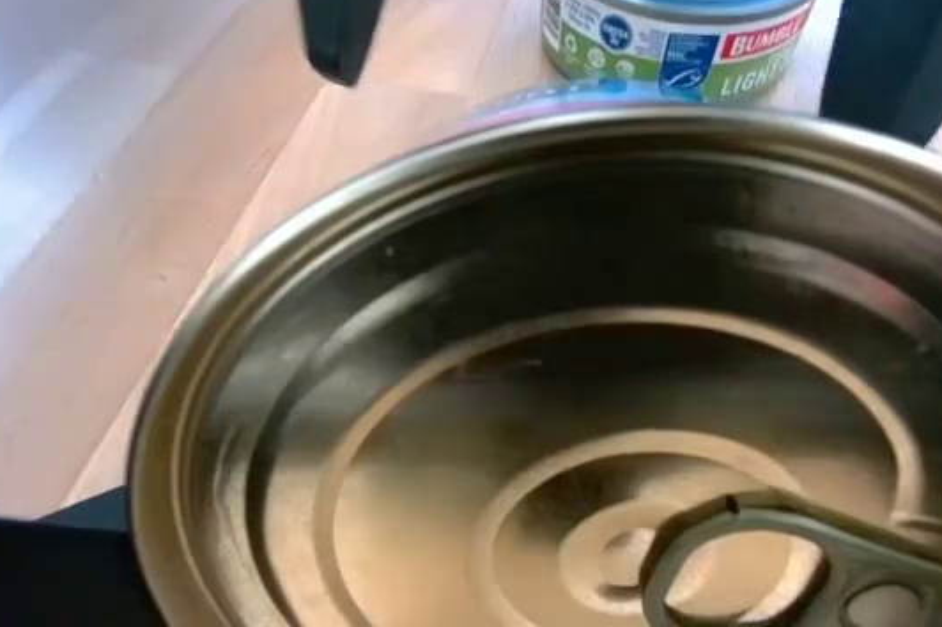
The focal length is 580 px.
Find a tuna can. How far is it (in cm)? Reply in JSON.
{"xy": [703, 43], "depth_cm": 15.7}
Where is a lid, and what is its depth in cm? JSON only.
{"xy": [638, 316], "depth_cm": 6.4}
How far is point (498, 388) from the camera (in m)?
0.07
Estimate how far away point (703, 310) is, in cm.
6.4
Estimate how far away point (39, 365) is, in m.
0.13
